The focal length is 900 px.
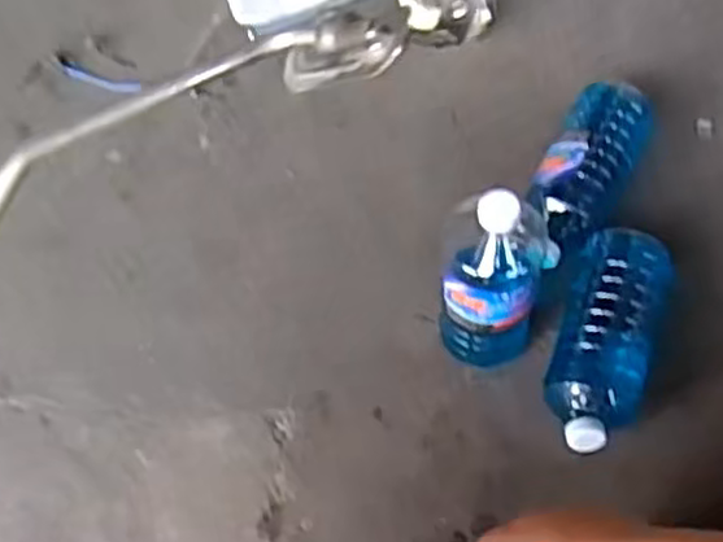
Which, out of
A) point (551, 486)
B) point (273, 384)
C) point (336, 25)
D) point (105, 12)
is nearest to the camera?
point (336, 25)

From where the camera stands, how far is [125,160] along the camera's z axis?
1156 mm

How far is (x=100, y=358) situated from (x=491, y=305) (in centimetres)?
45.7

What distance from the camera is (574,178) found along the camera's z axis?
1.001 m

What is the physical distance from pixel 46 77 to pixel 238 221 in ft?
1.259

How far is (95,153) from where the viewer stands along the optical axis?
1.138 meters

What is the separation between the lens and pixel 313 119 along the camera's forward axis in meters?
1.209

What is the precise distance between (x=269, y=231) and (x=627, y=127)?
435 mm

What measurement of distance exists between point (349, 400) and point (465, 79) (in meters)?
0.500

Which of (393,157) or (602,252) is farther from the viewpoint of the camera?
(393,157)

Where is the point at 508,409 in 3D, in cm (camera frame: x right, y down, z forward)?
(15.3, 14.4, 93.4)

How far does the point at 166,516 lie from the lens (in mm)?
917

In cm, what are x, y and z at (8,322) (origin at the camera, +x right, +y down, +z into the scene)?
(-41.5, 6.0, 105.7)

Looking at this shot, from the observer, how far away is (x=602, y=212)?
0.998 metres

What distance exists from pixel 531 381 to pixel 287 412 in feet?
0.861

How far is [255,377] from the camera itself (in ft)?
3.241

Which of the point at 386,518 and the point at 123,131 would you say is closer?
the point at 386,518

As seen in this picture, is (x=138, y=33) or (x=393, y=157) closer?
(x=393, y=157)

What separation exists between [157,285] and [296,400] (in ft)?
0.704

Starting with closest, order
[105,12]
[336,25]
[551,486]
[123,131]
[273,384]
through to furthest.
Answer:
1. [336,25]
2. [551,486]
3. [273,384]
4. [123,131]
5. [105,12]

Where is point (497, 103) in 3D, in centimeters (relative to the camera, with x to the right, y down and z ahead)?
(18.5, -22.8, 121.7)

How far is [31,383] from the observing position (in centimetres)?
100.3

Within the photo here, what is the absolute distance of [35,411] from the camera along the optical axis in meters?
0.980
